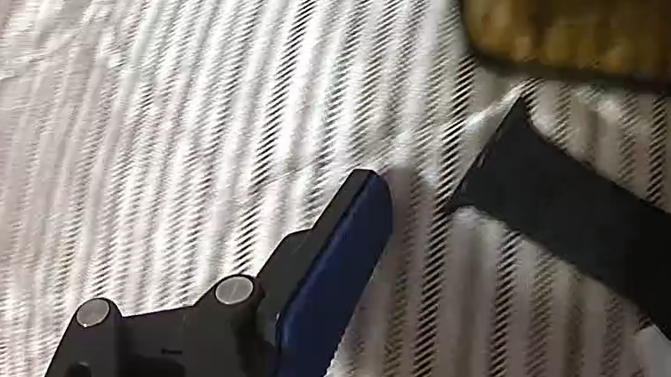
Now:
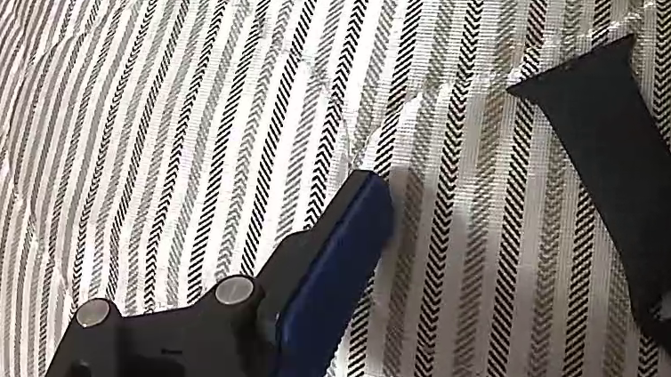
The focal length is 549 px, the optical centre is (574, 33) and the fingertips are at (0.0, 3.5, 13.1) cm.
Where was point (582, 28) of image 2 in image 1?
[438, 120]
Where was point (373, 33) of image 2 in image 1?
[244, 108]
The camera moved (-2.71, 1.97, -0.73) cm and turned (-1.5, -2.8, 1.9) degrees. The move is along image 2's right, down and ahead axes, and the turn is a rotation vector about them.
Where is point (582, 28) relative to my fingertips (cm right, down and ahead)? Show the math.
Same point in image 1: (438, 120)
Lens distortion: small
With the camera's turn undone = (438, 120) rotated by (1.5, 2.8, -1.9) degrees = (469, 108)
Shift in x = 469 - 582 = -113 px
Pixels from centre = 469 - 574 = -105 px
Depth = (focal length × move right - pixels from centre × move ahead) / shift = (549 × (-2.71) - (-105) × (-0.73)) / (-113) = (-1487.79 - 76.65) / (-113) = -1564.44 / (-113) = 13.8 cm
Right of the camera = (x - centre x) × depth / focal length = (582 - 574) × 13.8 / 549 = 0.2 cm
Down from the camera = (y - centre y) × depth / focal length = (28 - 33) × 13.8 / 549 = -0.1 cm
Offset = (right, down, depth) - fingertips = (0.2, -0.1, 13.8) - (0.0, 3.5, 13.1) = (0.2, -3.6, 0.7) cm
Is that point where the fingertips would close? no
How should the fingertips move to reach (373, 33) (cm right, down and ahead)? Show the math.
Same point in image 1: (244, 108)
Lens distortion: too large to triangulate
Depth ≈ 13.6 cm
Right of the camera ≈ -5.2 cm
Down from the camera ≈ 0.0 cm
Offset = (right, down, depth) - fingertips = (-5.2, 0.0, 13.6) - (0.0, 3.5, 13.1) = (-5.2, -3.5, 0.5) cm
Is that point where the fingertips would close? no
